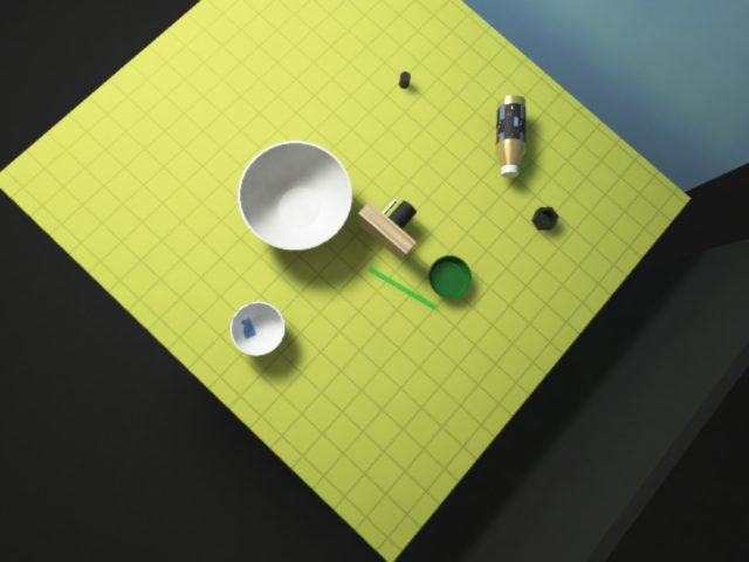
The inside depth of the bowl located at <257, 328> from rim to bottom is 4.1 cm.
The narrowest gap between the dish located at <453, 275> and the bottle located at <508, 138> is 17.6 cm.
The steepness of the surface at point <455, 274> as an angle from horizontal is 1°.
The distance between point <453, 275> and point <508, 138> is 26.5 cm.
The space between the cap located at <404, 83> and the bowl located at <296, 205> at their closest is 21.7 cm.
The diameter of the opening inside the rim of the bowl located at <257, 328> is 8.3 cm.
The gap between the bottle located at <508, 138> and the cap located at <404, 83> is 16.9 cm.
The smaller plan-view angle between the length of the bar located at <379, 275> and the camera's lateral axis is 30°.
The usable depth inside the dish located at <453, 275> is 1.6 cm.
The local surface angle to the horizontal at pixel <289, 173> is 41°.
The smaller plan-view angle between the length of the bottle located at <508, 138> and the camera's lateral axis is 86°.
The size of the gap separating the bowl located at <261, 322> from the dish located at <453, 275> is 25.8 cm.
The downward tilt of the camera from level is 81°.
